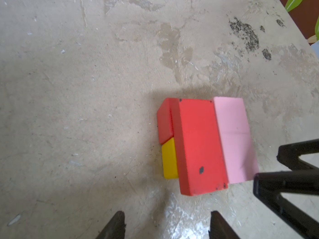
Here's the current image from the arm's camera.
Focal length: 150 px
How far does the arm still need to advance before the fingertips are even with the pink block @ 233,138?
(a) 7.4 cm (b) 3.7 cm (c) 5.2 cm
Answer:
b
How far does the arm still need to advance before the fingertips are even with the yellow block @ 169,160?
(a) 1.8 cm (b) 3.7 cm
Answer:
b
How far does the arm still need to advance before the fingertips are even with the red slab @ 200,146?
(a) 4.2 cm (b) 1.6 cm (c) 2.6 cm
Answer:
c
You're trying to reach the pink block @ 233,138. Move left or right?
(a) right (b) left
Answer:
a
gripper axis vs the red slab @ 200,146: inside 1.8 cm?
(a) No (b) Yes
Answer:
a
